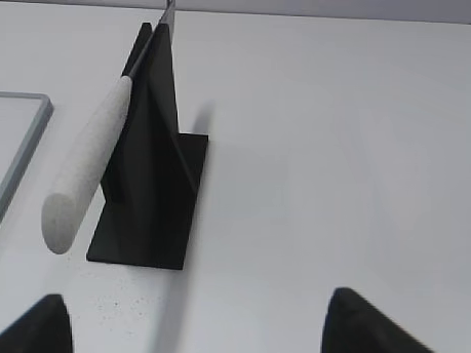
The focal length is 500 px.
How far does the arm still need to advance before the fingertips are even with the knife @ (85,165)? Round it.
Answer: 6 in
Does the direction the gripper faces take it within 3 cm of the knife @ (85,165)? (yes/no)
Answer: no
